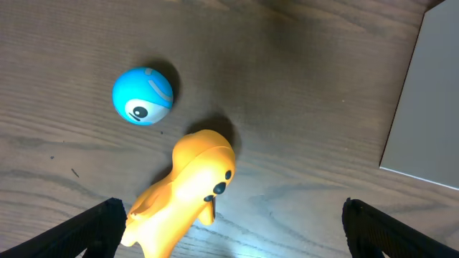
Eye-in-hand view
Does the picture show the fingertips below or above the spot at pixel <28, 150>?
Below.
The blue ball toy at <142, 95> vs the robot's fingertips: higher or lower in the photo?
Higher.
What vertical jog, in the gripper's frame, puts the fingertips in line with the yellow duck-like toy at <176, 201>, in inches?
Down by 3.1 inches.
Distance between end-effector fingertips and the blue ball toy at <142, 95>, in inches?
6.3 inches.
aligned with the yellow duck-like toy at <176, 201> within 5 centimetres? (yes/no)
No.
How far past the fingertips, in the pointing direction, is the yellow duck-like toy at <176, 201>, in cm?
8.8 centimetres.
